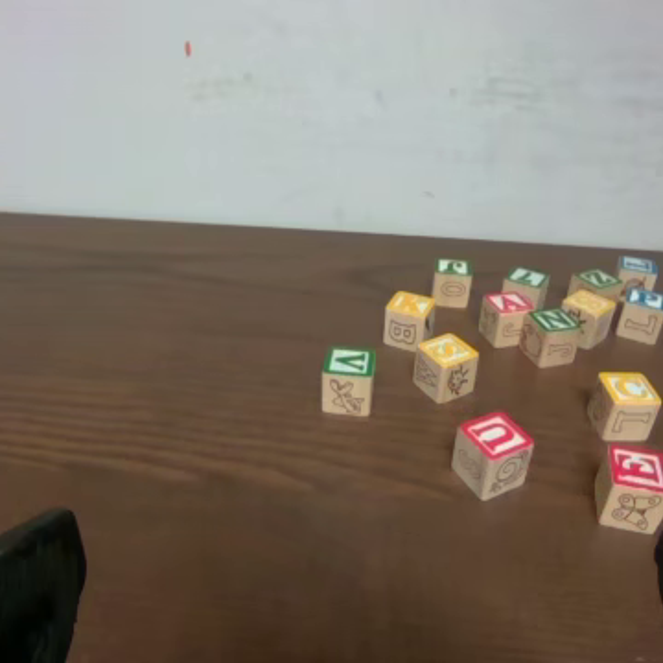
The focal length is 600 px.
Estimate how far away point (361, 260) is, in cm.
56.5
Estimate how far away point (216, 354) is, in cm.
42.6
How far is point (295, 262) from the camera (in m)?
0.560
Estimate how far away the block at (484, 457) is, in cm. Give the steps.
Physical size: about 4.6 cm
Edge pixels: (453, 469), (530, 440)
Size in the image = sqrt((530 - 453)^2 + (469 - 440)^2) = 82 px
Distance = focal length * physical size / size in the image = 600 * 4.6 / 82 = 33.7 cm
